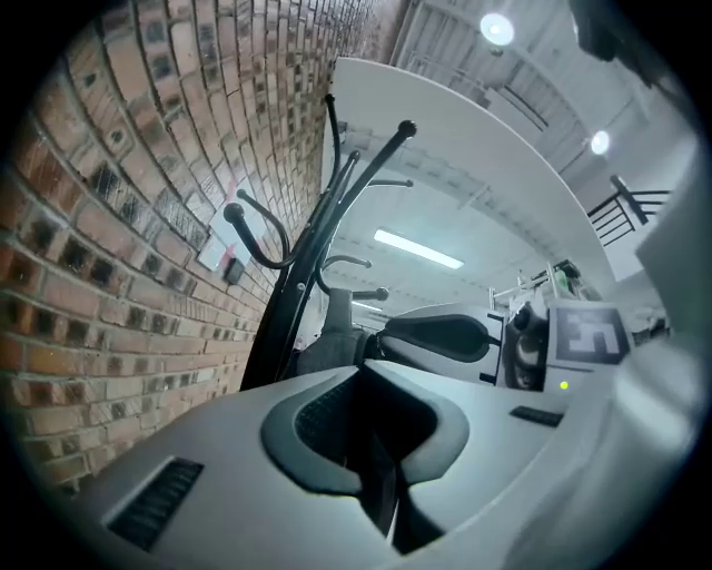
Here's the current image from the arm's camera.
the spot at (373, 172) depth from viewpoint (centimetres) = 18.4
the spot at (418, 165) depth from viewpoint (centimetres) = 131.2
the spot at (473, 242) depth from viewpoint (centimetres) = 195.0
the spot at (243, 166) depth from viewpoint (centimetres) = 40.9
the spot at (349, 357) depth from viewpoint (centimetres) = 13.6
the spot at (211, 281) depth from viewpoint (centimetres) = 45.1
